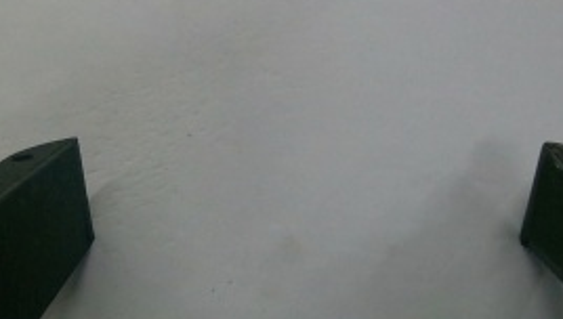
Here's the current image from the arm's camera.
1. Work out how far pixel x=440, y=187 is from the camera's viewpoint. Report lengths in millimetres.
roughly 103 millimetres
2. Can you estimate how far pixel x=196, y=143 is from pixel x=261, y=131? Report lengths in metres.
roughly 0.015 metres
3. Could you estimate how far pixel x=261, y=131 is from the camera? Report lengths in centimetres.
roughly 10.8 centimetres
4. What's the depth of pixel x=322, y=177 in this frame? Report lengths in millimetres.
roughly 103 millimetres
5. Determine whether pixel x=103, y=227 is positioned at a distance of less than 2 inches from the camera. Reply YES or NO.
NO
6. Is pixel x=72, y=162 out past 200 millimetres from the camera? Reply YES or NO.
NO
